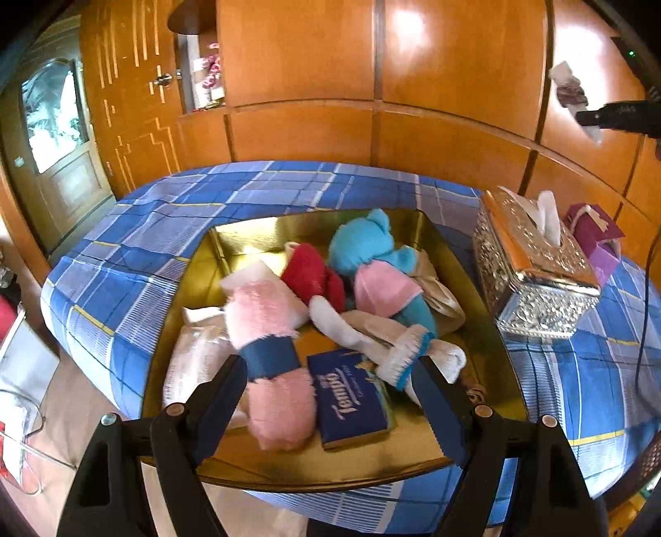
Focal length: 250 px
Operator: Compare pixel column 442, row 274 with pixel column 388, row 293: which one is closer to the camera? Tell me briefly.
Robot: Pixel column 388, row 293, it seems.
Operator: How much distance separates the camera from pixel column 266, row 89? A rough figure will do. Answer in a sentence.
Robot: I'd estimate 46 centimeters.
Operator: What is the depth value of pixel column 535, row 293? A rough figure will do. Tell me briefly.
Robot: Close to 17 centimeters.
Operator: Find the depth of pixel column 286, row 271. A rough figure will do. Tell me briefly.
Robot: Maybe 26 centimeters.
